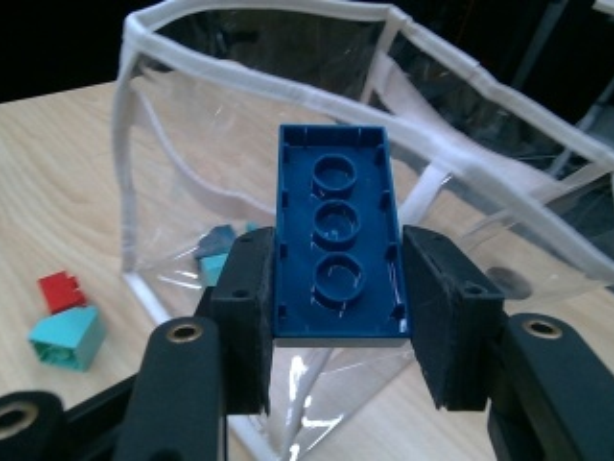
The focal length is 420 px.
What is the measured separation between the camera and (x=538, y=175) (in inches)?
11.61

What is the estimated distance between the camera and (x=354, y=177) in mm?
125

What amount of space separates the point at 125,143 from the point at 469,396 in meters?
0.235

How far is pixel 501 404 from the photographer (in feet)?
0.232

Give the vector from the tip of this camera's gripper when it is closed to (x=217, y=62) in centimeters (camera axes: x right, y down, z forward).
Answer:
(-5.1, -8.7, 8.6)

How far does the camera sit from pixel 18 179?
1.322ft

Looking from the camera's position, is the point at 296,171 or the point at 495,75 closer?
the point at 296,171

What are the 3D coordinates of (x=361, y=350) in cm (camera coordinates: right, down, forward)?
(4.3, 9.4, 32.8)

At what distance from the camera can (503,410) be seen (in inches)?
2.77

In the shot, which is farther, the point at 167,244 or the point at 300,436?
the point at 167,244

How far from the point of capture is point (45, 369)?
0.277 m

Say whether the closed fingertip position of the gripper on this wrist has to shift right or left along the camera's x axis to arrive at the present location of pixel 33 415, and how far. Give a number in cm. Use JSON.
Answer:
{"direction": "left", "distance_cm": 4.4}

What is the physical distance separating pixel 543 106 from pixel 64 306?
82.34 inches

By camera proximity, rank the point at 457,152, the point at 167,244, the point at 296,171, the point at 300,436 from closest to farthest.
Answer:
the point at 296,171, the point at 457,152, the point at 300,436, the point at 167,244

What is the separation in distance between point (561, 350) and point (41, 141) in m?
0.522

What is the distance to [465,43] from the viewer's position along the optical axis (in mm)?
1885

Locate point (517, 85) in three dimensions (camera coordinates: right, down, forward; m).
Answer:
(0.962, -0.664, 1.907)

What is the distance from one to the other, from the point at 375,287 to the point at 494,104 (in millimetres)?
240

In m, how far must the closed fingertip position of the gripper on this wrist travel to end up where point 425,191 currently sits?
0.079

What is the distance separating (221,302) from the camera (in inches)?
2.81

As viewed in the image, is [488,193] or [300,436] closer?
[488,193]

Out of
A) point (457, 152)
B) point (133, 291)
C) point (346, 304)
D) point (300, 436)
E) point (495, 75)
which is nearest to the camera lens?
point (346, 304)

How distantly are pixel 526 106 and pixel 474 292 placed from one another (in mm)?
247

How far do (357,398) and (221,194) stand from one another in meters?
0.186

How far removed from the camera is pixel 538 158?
0.291 metres

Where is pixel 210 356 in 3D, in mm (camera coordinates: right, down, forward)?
(-14, 19, 62)

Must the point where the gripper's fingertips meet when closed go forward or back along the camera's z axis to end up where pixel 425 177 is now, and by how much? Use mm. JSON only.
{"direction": "forward", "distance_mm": 63}
